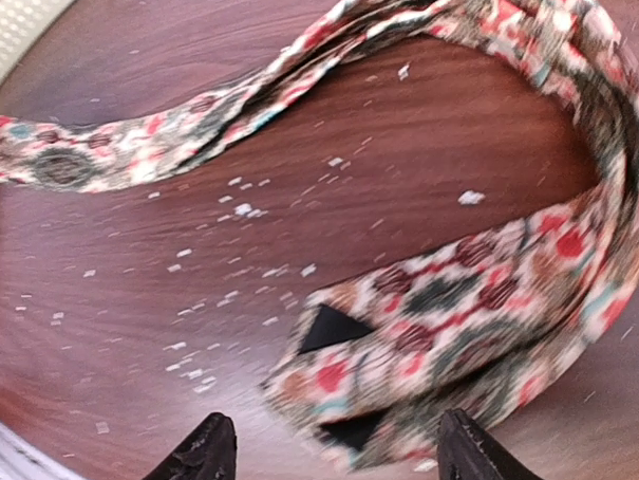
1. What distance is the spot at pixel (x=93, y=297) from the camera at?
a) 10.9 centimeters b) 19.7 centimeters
b
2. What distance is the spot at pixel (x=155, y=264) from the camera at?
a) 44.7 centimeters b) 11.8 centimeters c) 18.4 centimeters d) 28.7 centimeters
c
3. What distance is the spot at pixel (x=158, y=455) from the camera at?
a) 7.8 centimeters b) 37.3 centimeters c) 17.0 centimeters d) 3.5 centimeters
c
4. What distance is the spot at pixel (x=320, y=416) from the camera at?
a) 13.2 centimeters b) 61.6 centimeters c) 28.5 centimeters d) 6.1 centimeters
a
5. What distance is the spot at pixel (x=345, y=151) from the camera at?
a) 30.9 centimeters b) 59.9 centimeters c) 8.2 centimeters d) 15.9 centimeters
d
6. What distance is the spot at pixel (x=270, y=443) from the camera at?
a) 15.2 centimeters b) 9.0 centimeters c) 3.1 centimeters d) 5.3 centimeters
a
